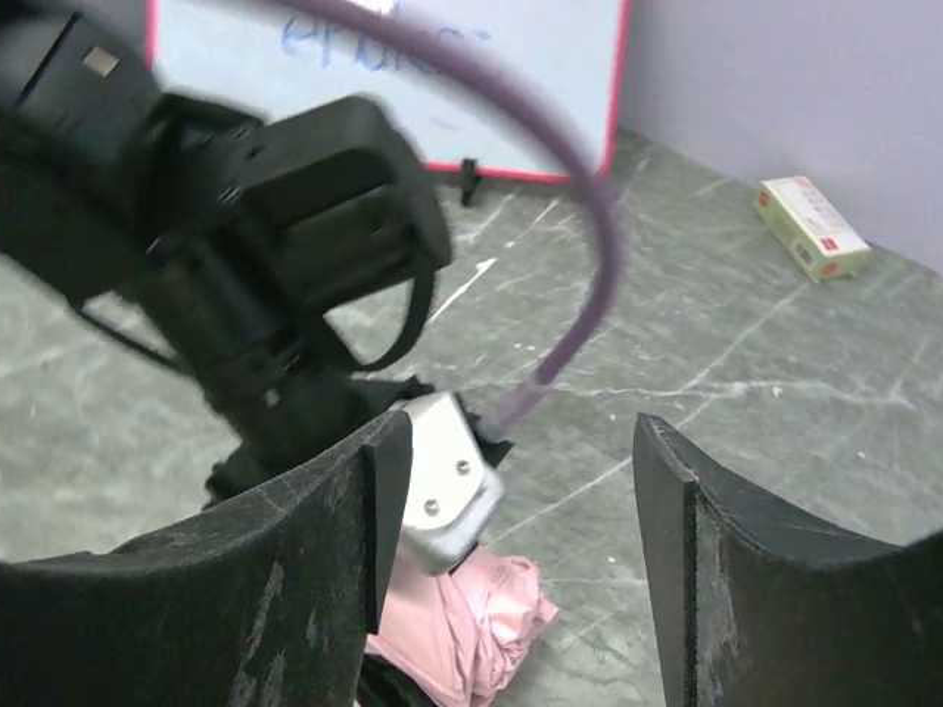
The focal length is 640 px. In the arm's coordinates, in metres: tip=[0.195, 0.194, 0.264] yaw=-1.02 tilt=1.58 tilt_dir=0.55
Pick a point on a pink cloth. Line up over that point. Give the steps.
Pink cloth: at (467, 617)
Where the gripper would land: (482, 674)
Offset right in the image ≈ -0.009 m
Offset up in the image ≈ 0.021 m
Image right, in the arm's axes = (cos(yaw), sin(yaw)) = (cos(-1.02), sin(-1.02)) = (0.523, -0.852)
Image up, in the arm's axes = (-sin(yaw), cos(yaw)) = (0.852, 0.523)
Move = offset right × image right + offset up × image up = -0.009 × (0.523, -0.852) + 0.021 × (0.852, 0.523) = (0.013, 0.019) m
Target = tip + move = (0.195, 0.194) + (0.013, 0.019) = (0.208, 0.213) m
Length of the move = √(0.013² + 0.019²) = 0.023 m
Lined up to begin with (within 0.02 m)? 0.023 ≥ 0.02, so no
